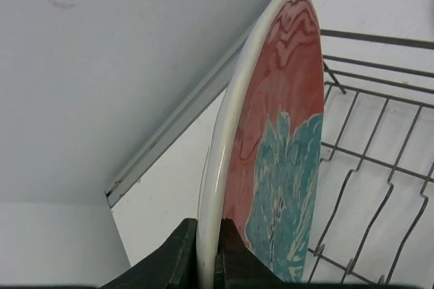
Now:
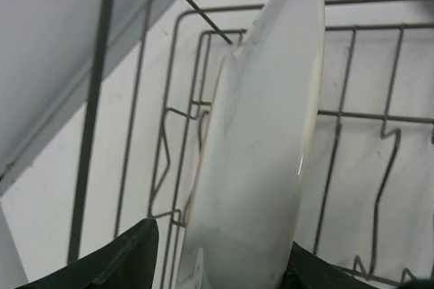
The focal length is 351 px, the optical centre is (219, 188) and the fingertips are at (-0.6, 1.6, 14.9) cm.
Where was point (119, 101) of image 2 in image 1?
[210, 129]
